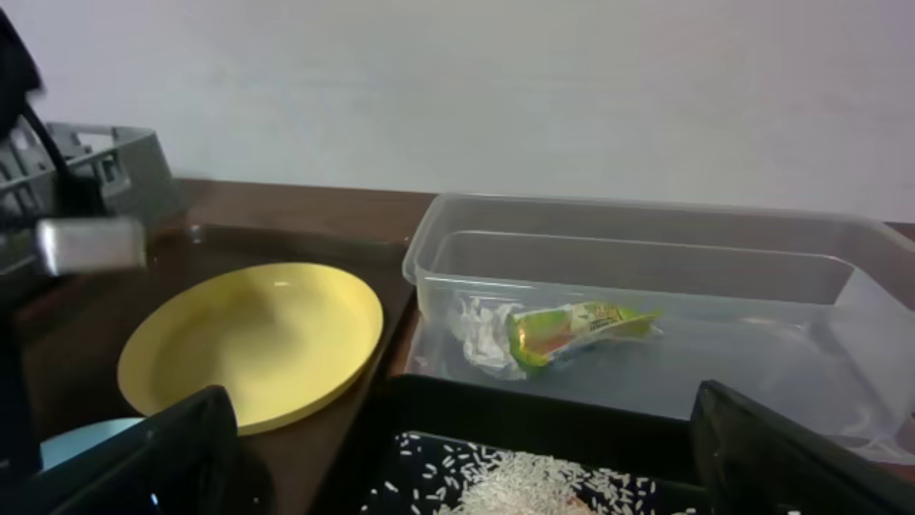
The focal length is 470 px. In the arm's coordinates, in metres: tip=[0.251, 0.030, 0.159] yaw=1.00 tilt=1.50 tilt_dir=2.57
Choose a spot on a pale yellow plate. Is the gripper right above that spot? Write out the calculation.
Pale yellow plate: at (268, 334)
Where the gripper would land: below the image
Gap right in the image: about -0.152 m
Gap up in the image: about 0.224 m
Image right, in the arm's axes = (cos(yaw), sin(yaw)) = (cos(1.00), sin(1.00)) = (0.540, 0.841)
Image up, in the arm's axes = (-sin(yaw), cos(yaw)) = (-0.841, 0.540)
Move = gap right * image right + gap up * image up = -0.152 * (0.540, 0.841) + 0.224 * (-0.841, 0.540) = (-0.270, -0.007) m
Goal = tip + move = (0.251, 0.030) + (-0.270, -0.007) = (-0.019, 0.023) m
Length of the move = sqrt((-0.270)^2 + (-0.007)^2) = 0.270 m
Lined up (within 0.02 m)? 0.270 >= 0.02, so no
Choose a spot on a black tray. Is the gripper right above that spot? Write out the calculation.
Black tray: at (452, 414)
Where the gripper would land: below the image
Gap right in the image: about -0.005 m
Gap up in the image: about 0.132 m
Image right, in the arm's axes = (cos(yaw), sin(yaw)) = (cos(1.00), sin(1.00)) = (0.540, 0.841)
Image up, in the arm's axes = (-sin(yaw), cos(yaw)) = (-0.841, 0.540)
Move = gap right * image right + gap up * image up = -0.005 * (0.540, 0.841) + 0.132 * (-0.841, 0.540) = (-0.114, 0.067) m
Goal = tip + move = (0.251, 0.030) + (-0.114, 0.067) = (0.137, 0.097) m
Length of the move = sqrt((-0.114)^2 + 0.067^2) = 0.132 m
Lined up (within 0.02 m)? 0.132 >= 0.02, so no
